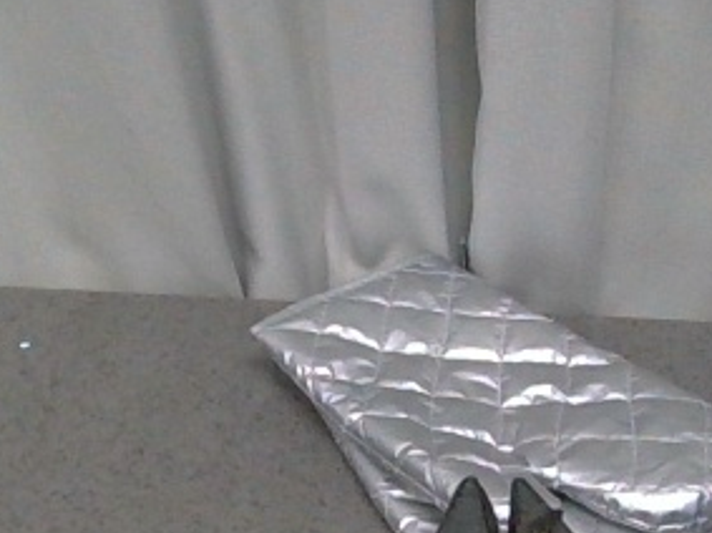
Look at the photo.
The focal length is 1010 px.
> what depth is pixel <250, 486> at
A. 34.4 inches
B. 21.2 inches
B
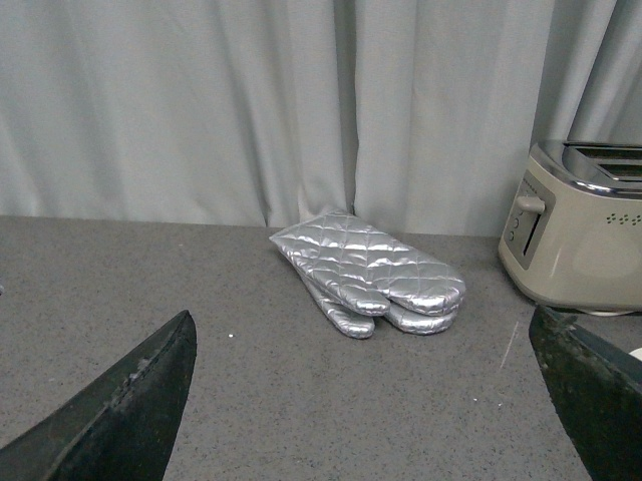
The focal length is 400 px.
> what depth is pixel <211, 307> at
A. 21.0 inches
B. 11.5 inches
A
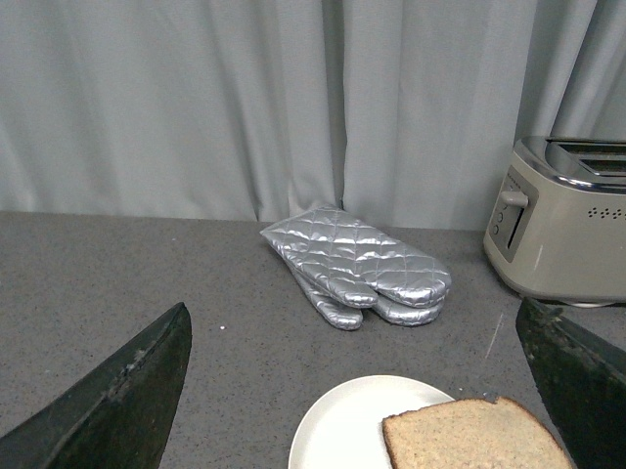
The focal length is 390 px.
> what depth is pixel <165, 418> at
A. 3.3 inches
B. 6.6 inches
A
